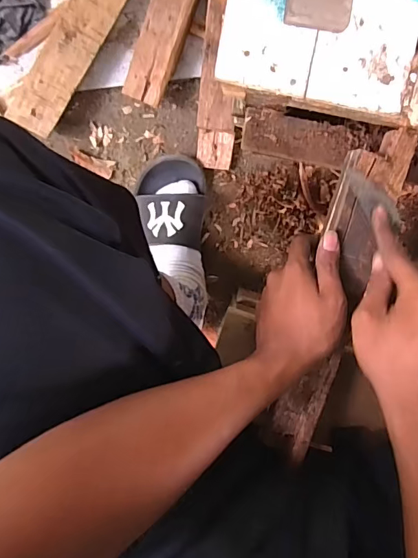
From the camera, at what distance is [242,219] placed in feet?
2.308

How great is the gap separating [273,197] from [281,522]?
17.82 inches

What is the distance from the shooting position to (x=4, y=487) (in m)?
0.258

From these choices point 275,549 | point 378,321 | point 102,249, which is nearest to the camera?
point 102,249

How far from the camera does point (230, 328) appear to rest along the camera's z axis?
1.577ft

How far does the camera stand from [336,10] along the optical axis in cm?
29.3

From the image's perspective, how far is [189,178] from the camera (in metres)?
0.683

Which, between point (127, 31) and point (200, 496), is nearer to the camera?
point (200, 496)

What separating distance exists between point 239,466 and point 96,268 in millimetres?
243

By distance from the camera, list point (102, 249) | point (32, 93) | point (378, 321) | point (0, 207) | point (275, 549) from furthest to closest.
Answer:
point (32, 93) → point (275, 549) → point (378, 321) → point (102, 249) → point (0, 207)

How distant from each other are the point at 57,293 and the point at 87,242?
0.119ft

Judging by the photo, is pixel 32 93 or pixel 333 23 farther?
pixel 32 93

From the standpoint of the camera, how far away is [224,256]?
0.726m

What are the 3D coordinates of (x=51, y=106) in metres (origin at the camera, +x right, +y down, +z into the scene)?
(-0.218, -0.248, 0.629)

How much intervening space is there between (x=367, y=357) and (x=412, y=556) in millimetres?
139

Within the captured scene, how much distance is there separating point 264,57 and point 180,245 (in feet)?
1.186

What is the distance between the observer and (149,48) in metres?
0.599

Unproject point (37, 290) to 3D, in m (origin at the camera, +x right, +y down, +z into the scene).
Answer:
(-0.100, 0.004, 0.282)

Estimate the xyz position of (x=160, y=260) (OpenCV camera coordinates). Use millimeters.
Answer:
(-63, -31, 625)

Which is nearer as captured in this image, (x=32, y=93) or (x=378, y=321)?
(x=378, y=321)

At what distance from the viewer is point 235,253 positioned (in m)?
0.716

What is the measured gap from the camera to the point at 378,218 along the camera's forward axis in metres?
0.359
